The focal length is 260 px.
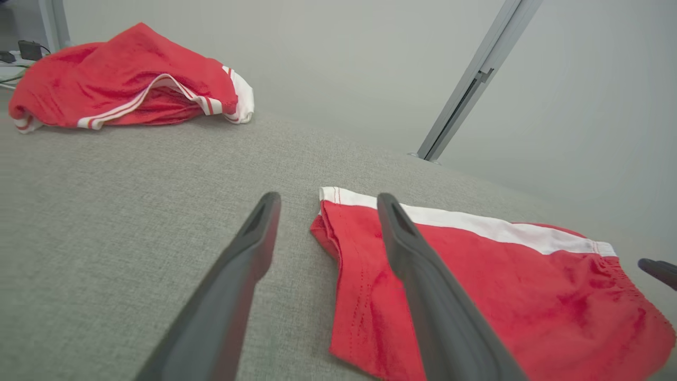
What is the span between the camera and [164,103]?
28.7 centimetres

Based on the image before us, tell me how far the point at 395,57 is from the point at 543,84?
1.169 feet

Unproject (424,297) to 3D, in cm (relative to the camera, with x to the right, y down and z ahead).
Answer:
(2.2, 2.9, 6.6)

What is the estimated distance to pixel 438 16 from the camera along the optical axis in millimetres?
539

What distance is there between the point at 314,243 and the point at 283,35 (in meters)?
0.548

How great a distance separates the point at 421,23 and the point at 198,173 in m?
0.554

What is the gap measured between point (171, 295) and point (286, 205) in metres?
0.110

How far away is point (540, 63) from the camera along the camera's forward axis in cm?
57.0

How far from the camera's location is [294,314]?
16.8cm

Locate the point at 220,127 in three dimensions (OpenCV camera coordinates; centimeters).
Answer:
(-14.1, -6.9, 31.3)

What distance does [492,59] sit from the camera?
57.9cm

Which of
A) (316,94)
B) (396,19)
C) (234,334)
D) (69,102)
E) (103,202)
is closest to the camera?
(234,334)

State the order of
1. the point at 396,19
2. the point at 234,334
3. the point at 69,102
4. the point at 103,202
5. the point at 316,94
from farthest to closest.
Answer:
the point at 316,94, the point at 396,19, the point at 69,102, the point at 103,202, the point at 234,334

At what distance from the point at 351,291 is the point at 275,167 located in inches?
6.07

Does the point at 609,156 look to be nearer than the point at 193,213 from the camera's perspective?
No

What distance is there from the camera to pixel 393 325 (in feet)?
0.548

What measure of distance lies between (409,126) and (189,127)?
53.7 centimetres

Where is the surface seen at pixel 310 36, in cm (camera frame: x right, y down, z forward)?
(-6.1, -33.5, 58.2)

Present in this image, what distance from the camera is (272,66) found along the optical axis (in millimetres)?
627

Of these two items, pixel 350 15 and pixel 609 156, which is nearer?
pixel 350 15

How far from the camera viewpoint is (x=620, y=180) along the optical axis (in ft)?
2.309

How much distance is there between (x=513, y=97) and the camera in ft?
2.028

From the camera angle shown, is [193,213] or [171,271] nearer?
[171,271]
